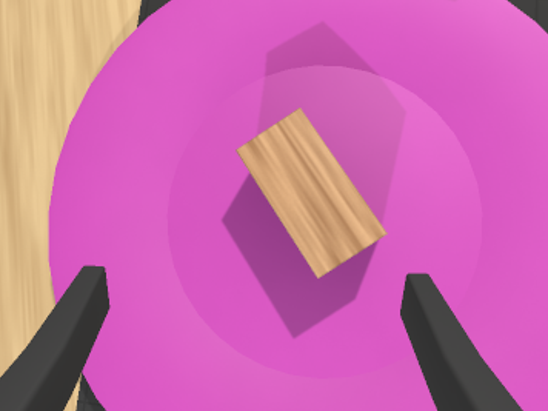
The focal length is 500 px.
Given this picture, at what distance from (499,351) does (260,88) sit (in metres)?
0.14

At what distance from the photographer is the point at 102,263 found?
20.7 centimetres

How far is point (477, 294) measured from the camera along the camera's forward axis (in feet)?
0.64

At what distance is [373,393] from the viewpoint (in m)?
0.20

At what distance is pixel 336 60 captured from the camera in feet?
0.70

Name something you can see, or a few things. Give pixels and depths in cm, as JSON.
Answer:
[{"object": "plate", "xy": [425, 153], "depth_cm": 20.4}, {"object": "block", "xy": [310, 193], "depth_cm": 17.2}]

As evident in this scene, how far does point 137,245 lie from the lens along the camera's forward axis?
0.689 ft

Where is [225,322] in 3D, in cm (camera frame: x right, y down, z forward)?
(-2.0, 4.7, 20.7)

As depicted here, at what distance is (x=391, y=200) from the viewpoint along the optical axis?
0.669 ft

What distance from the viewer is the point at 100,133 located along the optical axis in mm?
212

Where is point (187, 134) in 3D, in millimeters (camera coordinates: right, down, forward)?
(-38, -31, 217)

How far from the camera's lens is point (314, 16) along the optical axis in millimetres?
209
